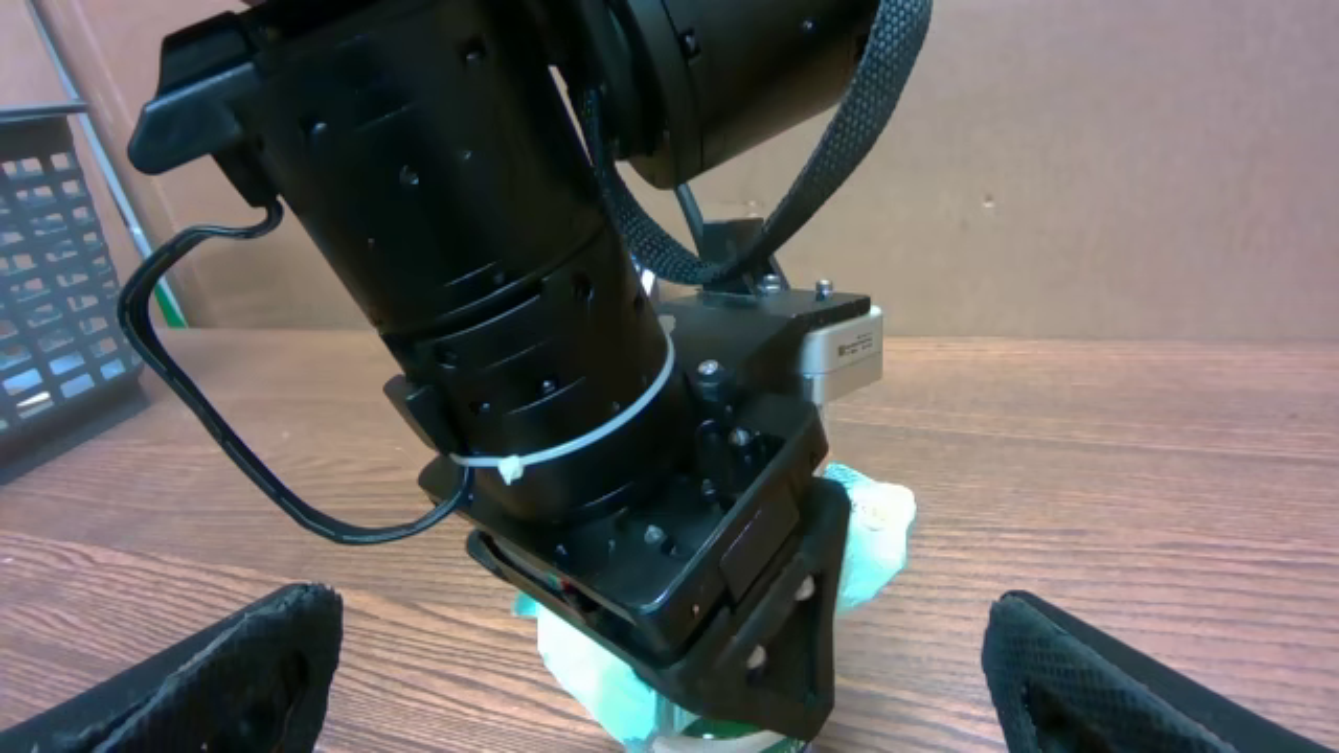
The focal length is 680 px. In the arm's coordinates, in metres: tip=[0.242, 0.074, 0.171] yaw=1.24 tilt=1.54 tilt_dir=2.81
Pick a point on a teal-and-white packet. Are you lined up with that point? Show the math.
Teal-and-white packet: pixel (875, 530)
Spot straight below the gripper: below the picture
Gap right in the picture ≈ 0.056 m
Gap up in the picture ≈ 0.092 m
Picture right, in the arm's axes = (cos(yaw), sin(yaw)) = (cos(1.24), sin(1.24)) = (0.325, 0.946)
Picture up, in the arm's axes = (-sin(yaw), cos(yaw)) = (-0.946, 0.325)
Move = gap right × picture right + gap up × picture up = 0.056 × (0.325, 0.946) + 0.092 × (-0.946, 0.325) = (-0.069, 0.083) m
Goal = tip + move = (0.242, 0.074) + (-0.069, 0.083) = (0.173, 0.157) m
Length of the move = √((-0.069)² + 0.083²) = 0.108 m
Lined up (within 0.02 m)? 0.108 ≥ 0.02, so no
